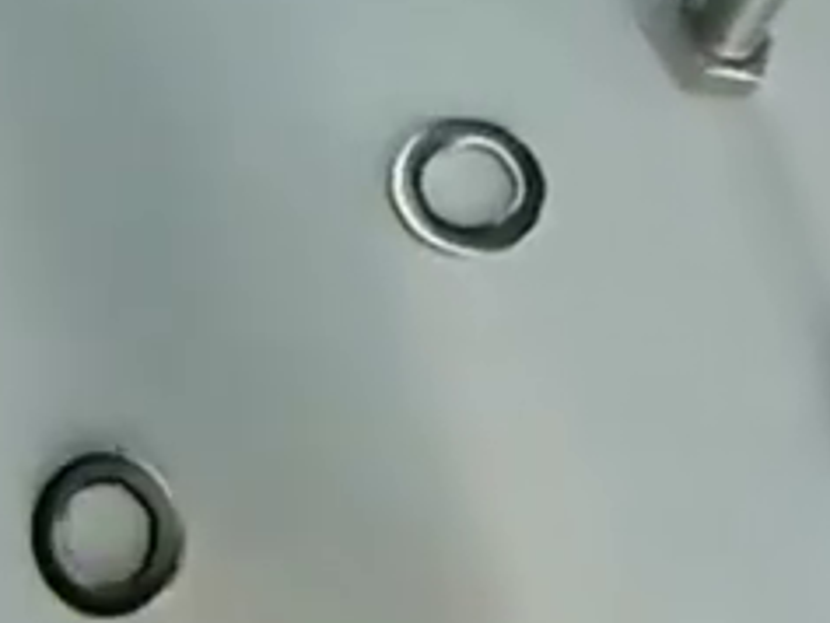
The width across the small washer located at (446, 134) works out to 35 millimetres.
